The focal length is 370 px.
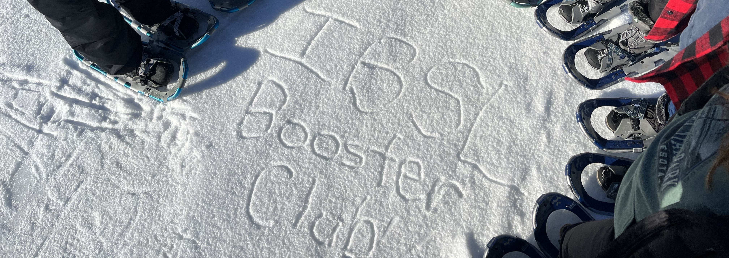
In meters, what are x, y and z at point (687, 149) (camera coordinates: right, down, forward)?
(0.60, 0.04, 0.69)

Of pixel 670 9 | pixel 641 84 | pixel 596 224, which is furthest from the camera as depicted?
pixel 641 84

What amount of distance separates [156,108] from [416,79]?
1209 mm

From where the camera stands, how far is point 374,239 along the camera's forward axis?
4.84ft

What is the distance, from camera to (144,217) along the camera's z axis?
154 centimetres

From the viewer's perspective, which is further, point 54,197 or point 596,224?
point 54,197

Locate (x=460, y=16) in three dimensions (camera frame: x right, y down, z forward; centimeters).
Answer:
(48, -56, 186)

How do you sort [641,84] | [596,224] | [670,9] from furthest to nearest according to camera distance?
1. [641,84]
2. [670,9]
3. [596,224]

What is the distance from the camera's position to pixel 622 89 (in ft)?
5.50

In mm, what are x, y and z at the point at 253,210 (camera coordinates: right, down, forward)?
(-456, 333, 1530)

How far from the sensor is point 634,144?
152cm

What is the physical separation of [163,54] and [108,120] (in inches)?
15.4

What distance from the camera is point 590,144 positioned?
1593 mm

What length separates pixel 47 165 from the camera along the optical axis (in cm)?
163

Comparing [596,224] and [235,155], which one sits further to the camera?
[235,155]

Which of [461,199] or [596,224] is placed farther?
[461,199]

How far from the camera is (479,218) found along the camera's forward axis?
1.48 m

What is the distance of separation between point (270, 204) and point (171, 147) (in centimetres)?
53

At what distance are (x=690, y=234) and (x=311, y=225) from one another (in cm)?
118

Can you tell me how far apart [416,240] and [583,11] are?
52.7 inches

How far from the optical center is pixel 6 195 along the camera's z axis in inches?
62.9

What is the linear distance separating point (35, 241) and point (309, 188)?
114 centimetres

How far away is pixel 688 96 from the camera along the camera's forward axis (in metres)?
1.05
